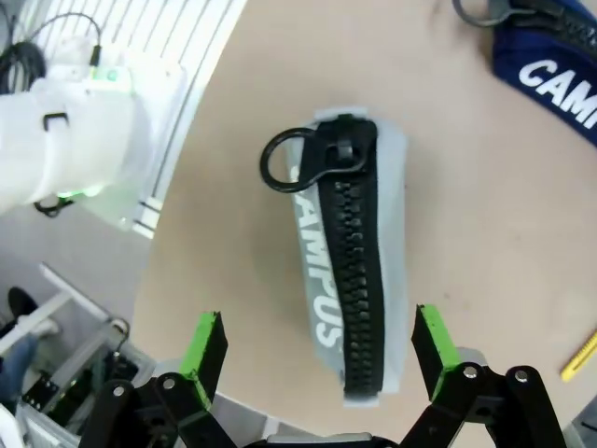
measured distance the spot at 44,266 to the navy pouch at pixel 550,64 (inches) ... 80.5
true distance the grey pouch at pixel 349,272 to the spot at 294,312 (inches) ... 5.3
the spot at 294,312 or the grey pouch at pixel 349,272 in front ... grey pouch at pixel 349,272
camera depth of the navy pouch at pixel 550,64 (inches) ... 6.9
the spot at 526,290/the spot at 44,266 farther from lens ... spot at 44,266
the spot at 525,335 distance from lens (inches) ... 11.2
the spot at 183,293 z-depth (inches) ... 12.4
